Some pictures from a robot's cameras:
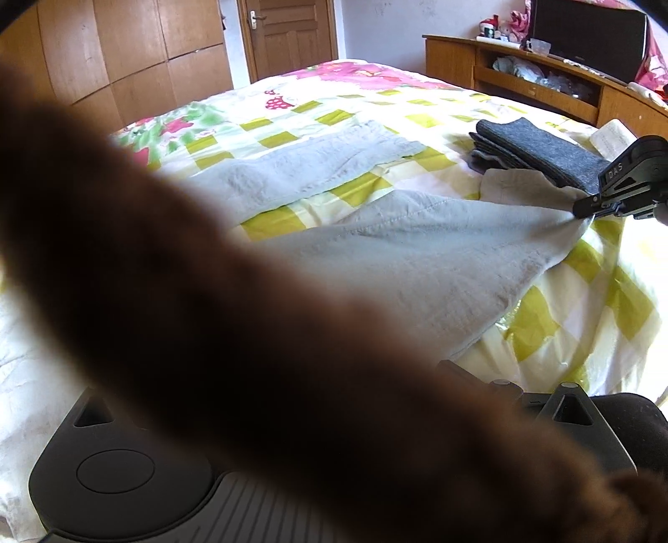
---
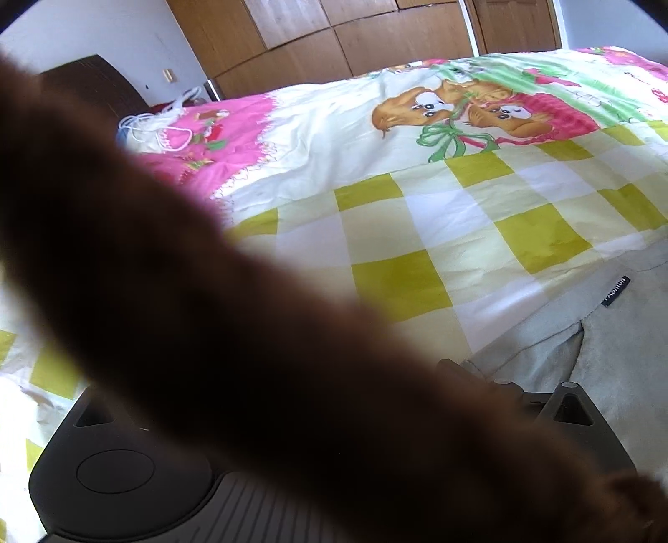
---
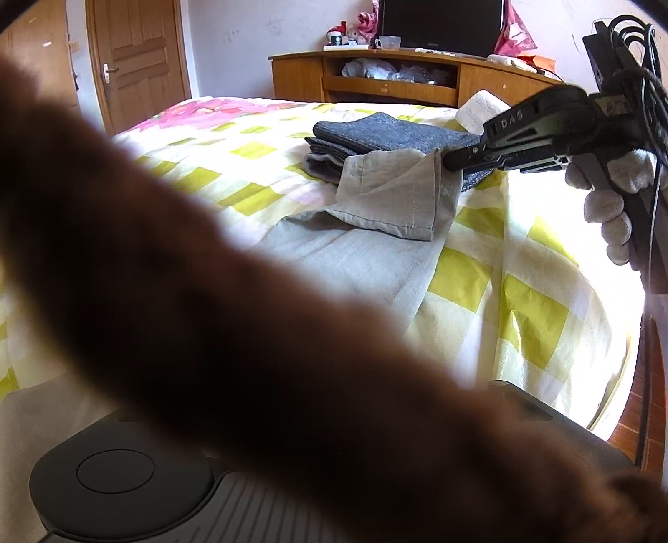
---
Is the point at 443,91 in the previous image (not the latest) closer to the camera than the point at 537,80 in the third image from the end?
Yep
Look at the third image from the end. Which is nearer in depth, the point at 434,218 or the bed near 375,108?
The point at 434,218
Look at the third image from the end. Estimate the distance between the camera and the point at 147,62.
137.6 centimeters
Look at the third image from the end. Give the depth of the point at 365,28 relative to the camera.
207.0 centimeters
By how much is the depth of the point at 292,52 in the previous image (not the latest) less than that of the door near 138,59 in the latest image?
25.8 centimeters
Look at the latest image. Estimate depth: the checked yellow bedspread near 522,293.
19.6 centimeters
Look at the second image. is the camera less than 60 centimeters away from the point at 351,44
Nope
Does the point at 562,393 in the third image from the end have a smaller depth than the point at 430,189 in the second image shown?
Yep
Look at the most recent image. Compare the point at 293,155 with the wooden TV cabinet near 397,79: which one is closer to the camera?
The point at 293,155
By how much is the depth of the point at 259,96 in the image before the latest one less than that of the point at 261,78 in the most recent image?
117.3 centimeters
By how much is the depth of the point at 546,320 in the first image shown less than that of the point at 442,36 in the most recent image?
82.2 centimeters
